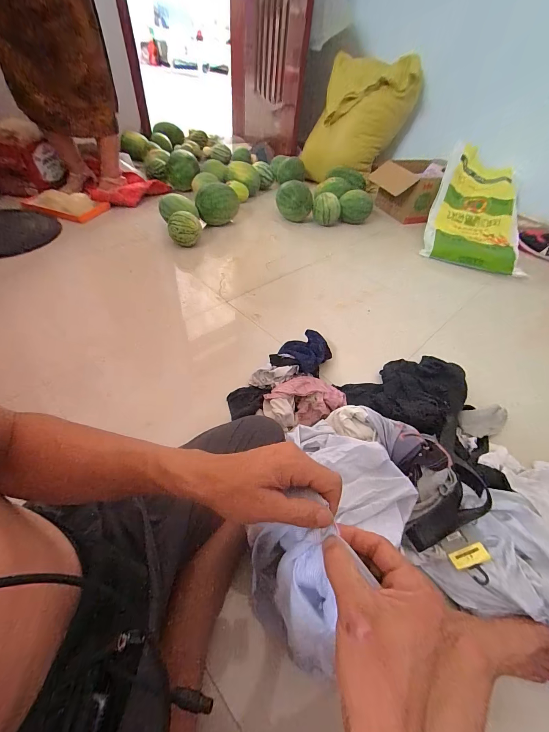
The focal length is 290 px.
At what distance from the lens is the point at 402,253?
138.0 centimetres

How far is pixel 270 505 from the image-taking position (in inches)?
9.30

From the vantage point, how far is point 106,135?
4.650 ft

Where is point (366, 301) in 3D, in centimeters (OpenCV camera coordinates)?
(36.4, -25.6, 114.9)

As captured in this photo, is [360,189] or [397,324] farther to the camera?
[360,189]

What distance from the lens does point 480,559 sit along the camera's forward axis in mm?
509

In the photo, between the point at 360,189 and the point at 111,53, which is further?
the point at 111,53

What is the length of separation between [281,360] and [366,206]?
1222mm

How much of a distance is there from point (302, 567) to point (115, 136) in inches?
77.47

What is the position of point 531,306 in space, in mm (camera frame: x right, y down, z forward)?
(1169, -270, 1315)

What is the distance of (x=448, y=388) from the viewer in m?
0.822

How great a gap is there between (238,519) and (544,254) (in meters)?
1.939

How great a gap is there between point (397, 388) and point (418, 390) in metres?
0.054

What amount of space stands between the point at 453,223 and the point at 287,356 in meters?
1.301

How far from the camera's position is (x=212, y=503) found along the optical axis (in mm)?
255

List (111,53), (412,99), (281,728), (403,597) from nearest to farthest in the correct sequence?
(403,597), (281,728), (412,99), (111,53)

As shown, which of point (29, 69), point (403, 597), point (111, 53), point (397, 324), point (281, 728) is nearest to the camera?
point (403, 597)

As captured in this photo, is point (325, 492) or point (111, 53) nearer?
point (325, 492)

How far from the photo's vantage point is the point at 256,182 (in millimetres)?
1766

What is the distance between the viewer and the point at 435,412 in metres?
0.737

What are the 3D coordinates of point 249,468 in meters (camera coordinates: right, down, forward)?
(-0.022, 0.091, 0.258)

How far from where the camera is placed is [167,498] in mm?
469

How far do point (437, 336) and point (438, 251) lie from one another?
2.079 ft
